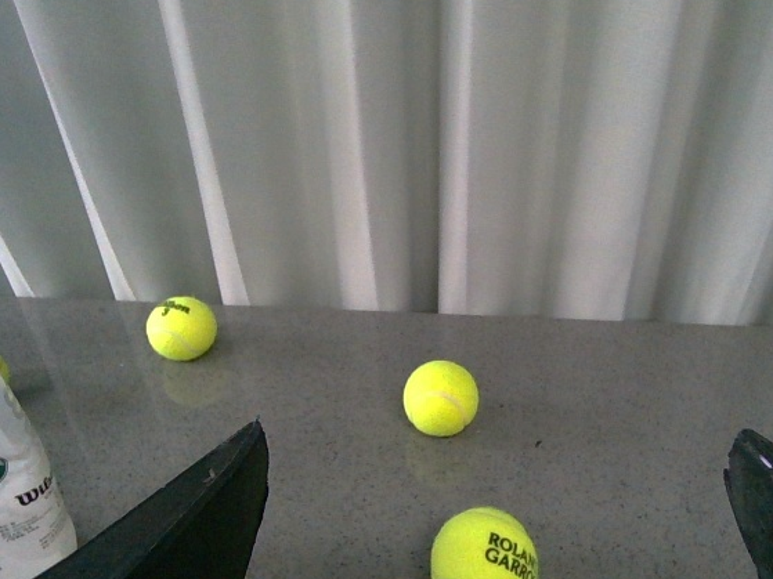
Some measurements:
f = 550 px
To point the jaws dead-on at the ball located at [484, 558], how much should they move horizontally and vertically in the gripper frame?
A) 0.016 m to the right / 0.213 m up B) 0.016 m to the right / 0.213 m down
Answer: B
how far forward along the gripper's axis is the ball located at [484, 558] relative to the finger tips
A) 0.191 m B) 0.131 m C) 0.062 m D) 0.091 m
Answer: B
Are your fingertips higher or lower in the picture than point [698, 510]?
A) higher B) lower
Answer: A
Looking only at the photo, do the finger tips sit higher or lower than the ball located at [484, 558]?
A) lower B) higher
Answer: B
